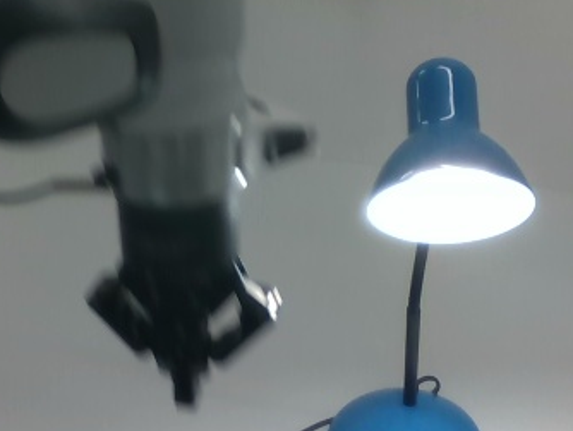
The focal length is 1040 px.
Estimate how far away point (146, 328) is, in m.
0.703
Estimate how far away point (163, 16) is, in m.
0.538
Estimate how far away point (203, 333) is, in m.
0.663
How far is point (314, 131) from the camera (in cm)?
63.7
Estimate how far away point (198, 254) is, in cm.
61.7
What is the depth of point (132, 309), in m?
0.695
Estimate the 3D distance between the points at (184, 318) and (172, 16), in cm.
21.5
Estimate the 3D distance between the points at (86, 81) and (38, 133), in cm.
3.7
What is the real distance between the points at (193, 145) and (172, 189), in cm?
2.9
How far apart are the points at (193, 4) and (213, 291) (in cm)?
19.5
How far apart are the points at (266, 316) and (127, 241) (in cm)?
10.0
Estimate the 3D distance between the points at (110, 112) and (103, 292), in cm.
17.4
